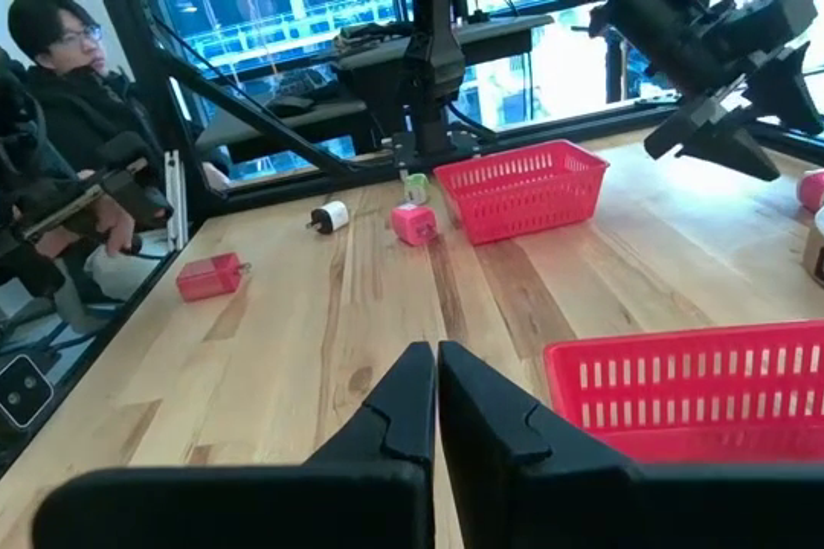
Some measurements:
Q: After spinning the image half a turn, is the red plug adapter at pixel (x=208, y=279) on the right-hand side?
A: Yes.
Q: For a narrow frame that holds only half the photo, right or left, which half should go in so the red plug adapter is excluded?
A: Right.
